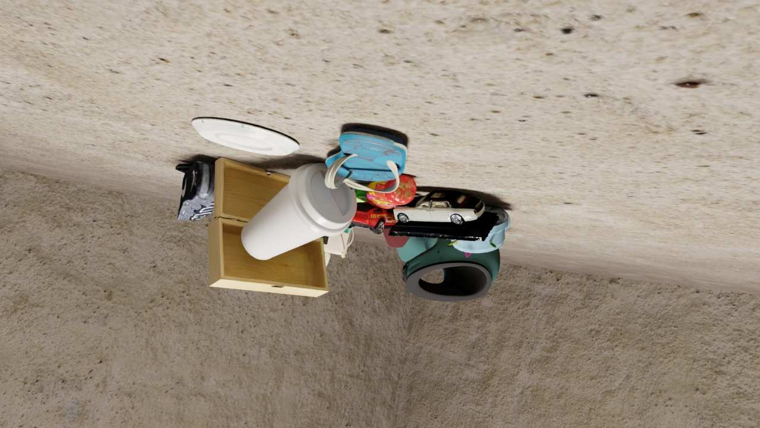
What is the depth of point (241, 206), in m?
1.067
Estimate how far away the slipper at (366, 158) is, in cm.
77.3
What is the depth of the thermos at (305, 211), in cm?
97.3
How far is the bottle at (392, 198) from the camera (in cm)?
95.7
